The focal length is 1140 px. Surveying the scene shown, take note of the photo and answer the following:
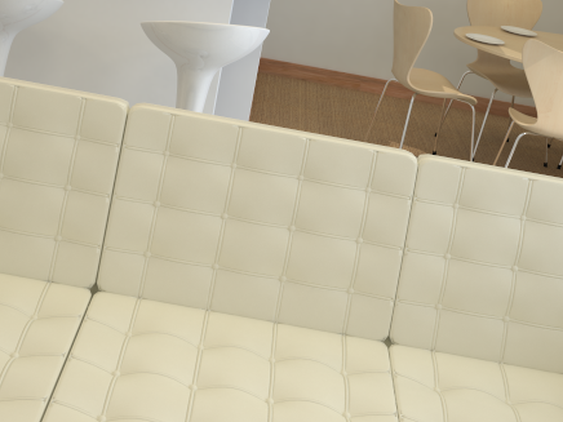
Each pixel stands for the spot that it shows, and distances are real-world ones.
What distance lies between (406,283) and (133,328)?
2.37 ft

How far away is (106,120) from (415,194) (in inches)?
33.0

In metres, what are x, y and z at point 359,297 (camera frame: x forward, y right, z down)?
(3.07, 0.21, 0.22)

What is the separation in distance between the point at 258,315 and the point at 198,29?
115 cm

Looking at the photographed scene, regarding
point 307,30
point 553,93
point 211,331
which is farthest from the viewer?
point 307,30

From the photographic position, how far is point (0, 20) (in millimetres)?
3845

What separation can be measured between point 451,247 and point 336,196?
333 millimetres

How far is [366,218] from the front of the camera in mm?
3053

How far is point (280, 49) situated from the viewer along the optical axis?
7.53m

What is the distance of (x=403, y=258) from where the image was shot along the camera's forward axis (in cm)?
306

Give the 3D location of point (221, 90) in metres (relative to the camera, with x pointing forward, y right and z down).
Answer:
(5.08, -0.27, -0.54)

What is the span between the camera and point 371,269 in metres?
3.06

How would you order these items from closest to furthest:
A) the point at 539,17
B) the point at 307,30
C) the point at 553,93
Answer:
the point at 553,93, the point at 539,17, the point at 307,30

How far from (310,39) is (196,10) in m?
3.24

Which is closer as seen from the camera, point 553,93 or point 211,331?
point 211,331

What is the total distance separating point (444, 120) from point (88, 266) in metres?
4.56

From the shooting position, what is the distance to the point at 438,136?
642 cm

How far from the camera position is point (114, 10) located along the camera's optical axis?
4331mm

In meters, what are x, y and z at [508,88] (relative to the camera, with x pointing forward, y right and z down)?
(6.43, 1.28, -0.69)

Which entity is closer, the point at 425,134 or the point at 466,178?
the point at 466,178

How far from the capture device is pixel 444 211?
121 inches

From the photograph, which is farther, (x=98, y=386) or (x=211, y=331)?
(x=211, y=331)

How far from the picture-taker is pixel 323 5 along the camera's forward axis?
7.42m
